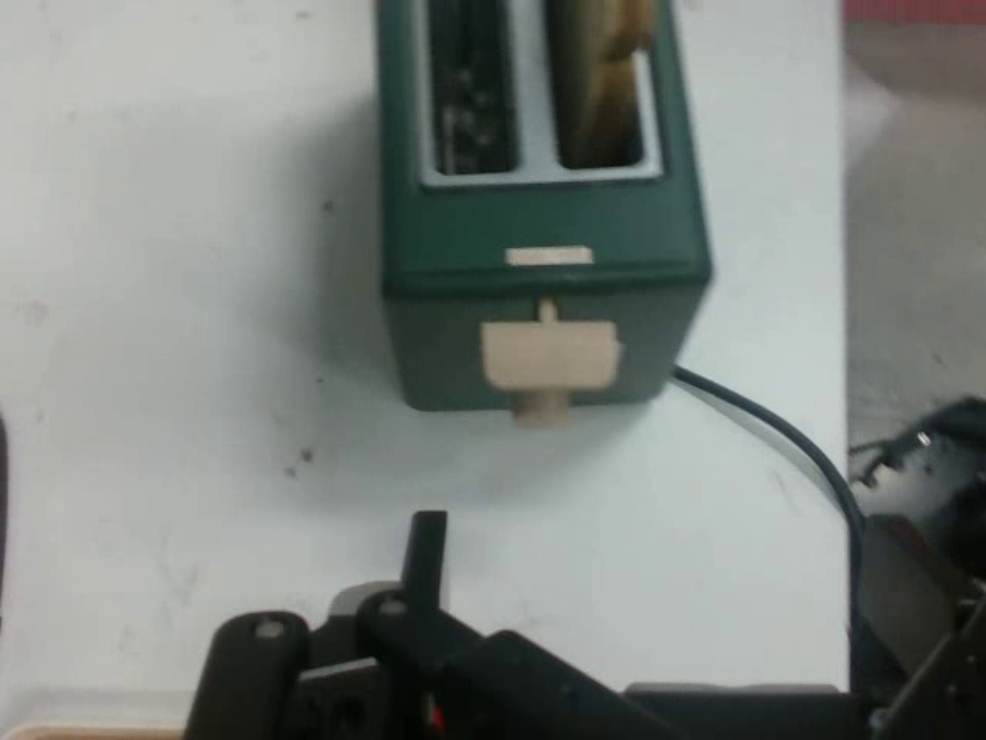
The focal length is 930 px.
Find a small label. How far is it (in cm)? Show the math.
Pixel: (526, 255)
Edges: (507, 257), (592, 254)
Size in pixels = sqrt((592 - 507)^2 + (257 - 254)^2) = 85 px
Real size: about 3.1 cm
Depth = focal length * real size / size in pixels = 930 * 3.1 / 85 = 33.9 cm
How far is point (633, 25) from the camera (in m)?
0.336
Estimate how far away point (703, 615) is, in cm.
45.3
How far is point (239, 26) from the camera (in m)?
0.572
